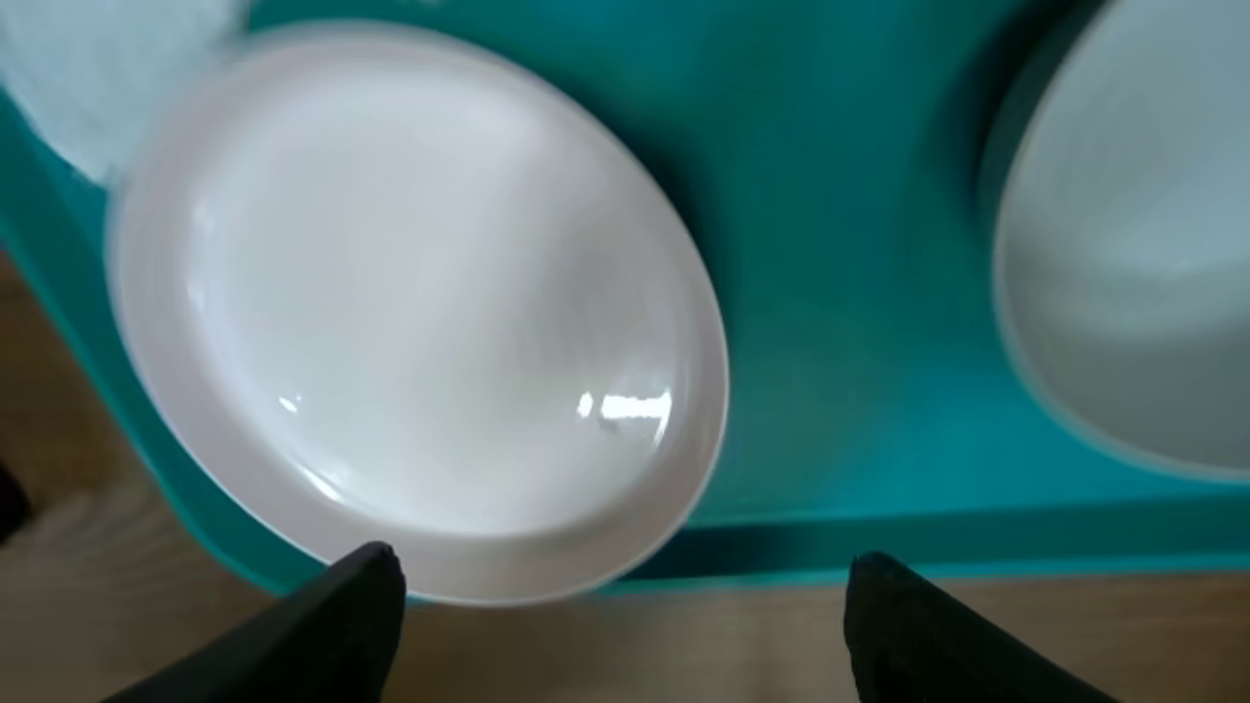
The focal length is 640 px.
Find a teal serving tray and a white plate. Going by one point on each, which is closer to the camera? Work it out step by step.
Teal serving tray: pixel (801, 108), depth ≈ 16.1 cm
White plate: pixel (415, 301), depth ≈ 19.6 cm
Depths: 16.1 < 19.6
Closer: teal serving tray
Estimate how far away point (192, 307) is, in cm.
19.9
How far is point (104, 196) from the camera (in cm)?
19.8
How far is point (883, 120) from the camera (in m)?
0.159
